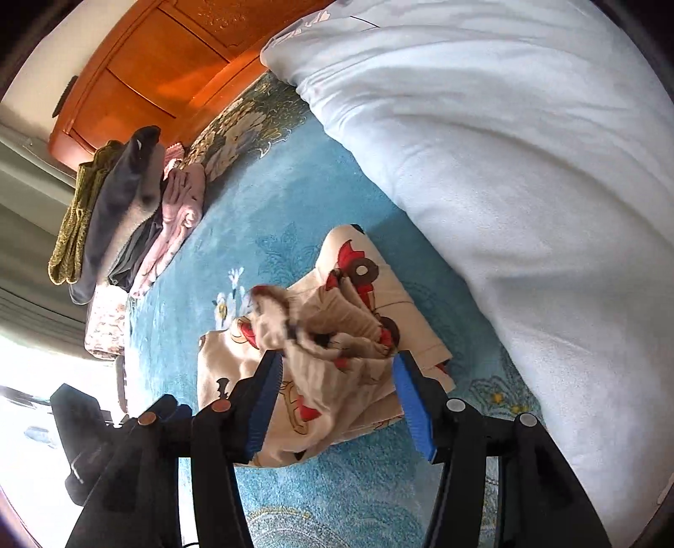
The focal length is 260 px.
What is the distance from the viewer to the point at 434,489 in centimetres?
13.8

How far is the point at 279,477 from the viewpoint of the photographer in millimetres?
205

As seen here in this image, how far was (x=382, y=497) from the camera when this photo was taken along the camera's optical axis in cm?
15.4

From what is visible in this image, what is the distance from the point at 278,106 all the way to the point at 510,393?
623 millimetres

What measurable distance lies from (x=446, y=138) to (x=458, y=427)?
18.9 cm

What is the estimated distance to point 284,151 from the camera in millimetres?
366

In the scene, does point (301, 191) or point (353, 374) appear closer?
point (353, 374)

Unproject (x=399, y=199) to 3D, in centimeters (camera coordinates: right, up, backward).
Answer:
(5.2, 7.5, -20.2)

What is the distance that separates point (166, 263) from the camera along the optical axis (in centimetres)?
46.8

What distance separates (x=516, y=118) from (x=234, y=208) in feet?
1.330

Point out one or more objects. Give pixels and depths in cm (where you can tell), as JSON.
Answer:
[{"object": "pale blue duvet", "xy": [506, 167], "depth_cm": 13.1}, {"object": "orange wooden headboard", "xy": [160, 76]}]

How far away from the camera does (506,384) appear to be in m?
0.145

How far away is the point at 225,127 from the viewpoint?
0.575m

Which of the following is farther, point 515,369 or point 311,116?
point 311,116

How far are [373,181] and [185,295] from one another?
0.357 meters

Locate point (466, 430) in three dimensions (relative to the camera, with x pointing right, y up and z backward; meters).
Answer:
(0.038, -0.042, -0.061)

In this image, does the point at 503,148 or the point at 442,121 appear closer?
the point at 503,148

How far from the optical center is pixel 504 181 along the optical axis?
13.1 centimetres
